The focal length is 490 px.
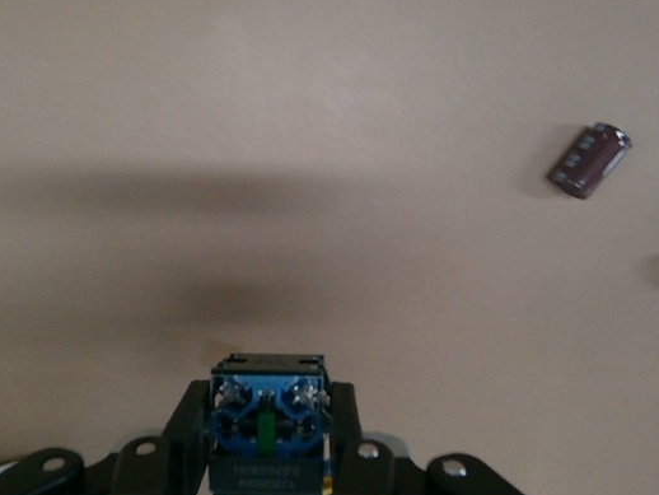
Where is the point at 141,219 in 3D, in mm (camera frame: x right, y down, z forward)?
(-140, -21, 360)

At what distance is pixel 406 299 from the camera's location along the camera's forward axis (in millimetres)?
397

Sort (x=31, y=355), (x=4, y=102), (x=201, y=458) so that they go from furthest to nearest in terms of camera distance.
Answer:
(x=31, y=355) > (x=4, y=102) > (x=201, y=458)

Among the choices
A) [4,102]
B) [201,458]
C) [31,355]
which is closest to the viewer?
[201,458]

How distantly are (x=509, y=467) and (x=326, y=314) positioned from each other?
0.716 feet

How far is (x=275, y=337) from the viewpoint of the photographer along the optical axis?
392mm

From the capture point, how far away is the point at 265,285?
0.382 m

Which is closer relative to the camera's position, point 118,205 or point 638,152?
point 118,205

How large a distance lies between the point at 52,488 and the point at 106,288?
11.46 inches

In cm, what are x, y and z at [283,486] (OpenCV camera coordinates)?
(-1.4, 6.9, 14.3)

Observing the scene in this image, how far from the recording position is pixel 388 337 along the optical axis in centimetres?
40.2

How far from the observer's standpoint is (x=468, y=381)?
0.419 meters

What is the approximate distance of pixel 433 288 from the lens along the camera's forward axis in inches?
15.62

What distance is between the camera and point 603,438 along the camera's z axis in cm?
44.6

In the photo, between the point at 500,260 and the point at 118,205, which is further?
the point at 500,260

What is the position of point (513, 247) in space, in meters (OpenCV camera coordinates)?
(0.145, 0.000, 0.396)

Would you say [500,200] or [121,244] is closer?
[121,244]

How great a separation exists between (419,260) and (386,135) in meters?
0.100

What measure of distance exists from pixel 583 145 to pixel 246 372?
0.323 m

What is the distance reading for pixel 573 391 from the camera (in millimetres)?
432

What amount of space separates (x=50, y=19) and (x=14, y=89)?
5.5 cm

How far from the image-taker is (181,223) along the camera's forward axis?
364 mm

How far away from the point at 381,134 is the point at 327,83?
0.177 feet
